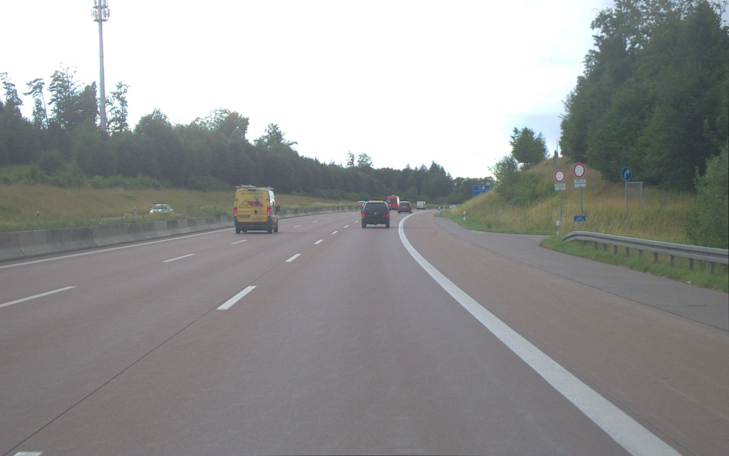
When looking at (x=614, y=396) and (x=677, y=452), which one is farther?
(x=614, y=396)

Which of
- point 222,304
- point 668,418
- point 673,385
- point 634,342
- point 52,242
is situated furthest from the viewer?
point 52,242

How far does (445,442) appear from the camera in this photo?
339 inches

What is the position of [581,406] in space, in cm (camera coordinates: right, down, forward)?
(172, 142, 1017)

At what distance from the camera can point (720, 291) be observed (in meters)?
24.8

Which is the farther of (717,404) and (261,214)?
(261,214)

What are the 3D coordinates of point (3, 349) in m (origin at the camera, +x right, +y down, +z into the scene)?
(-3.89, 1.36, 14.11)

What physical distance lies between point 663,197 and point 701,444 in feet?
235

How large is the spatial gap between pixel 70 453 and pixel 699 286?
20327mm

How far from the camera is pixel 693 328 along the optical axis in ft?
55.9

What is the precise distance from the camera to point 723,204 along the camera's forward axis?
41131mm

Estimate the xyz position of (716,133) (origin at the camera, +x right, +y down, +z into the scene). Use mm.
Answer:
(20837, -5257, 76544)

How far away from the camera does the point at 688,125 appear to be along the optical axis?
79.8 m

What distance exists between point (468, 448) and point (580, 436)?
95 cm

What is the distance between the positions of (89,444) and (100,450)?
258mm

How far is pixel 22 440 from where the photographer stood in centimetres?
851

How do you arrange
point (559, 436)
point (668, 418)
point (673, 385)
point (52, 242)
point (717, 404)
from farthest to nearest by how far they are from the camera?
point (52, 242)
point (673, 385)
point (717, 404)
point (668, 418)
point (559, 436)

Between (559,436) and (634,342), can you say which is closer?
(559,436)

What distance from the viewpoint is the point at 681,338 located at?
51.7ft

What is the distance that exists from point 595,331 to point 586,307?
4084 millimetres

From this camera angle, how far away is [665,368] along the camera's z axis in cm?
1273

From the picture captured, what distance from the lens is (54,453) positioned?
8100 mm

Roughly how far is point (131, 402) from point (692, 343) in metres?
7.43
